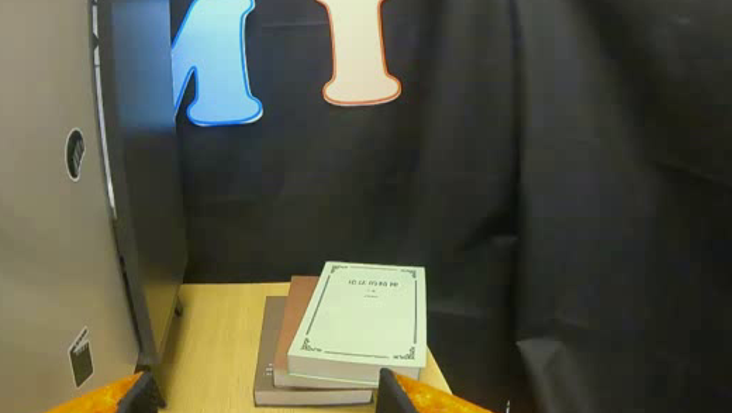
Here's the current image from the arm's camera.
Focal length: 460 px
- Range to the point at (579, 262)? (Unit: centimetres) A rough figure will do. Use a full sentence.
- From where the picture was taken, the point at (579, 262) is about 75 centimetres away.
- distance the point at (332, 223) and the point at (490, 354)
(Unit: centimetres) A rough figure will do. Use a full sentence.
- The 3D distance between the point at (332, 223) and the point at (490, 354) comes to 47 centimetres.
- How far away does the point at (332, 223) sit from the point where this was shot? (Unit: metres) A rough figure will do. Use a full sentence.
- The point at (332, 223) has a depth from the camera of 0.84 metres.
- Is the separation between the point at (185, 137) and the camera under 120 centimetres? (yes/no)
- Yes
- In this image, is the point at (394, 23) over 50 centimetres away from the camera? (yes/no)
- Yes
